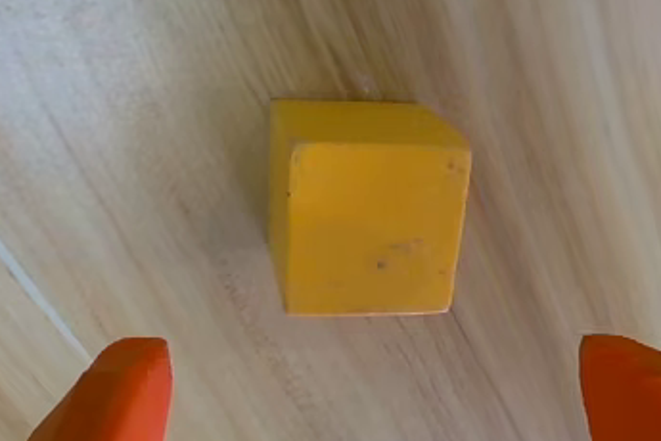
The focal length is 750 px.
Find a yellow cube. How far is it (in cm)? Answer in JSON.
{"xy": [366, 208], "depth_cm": 16.2}
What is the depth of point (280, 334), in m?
0.218
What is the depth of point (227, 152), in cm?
18.9
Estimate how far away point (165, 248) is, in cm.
19.8
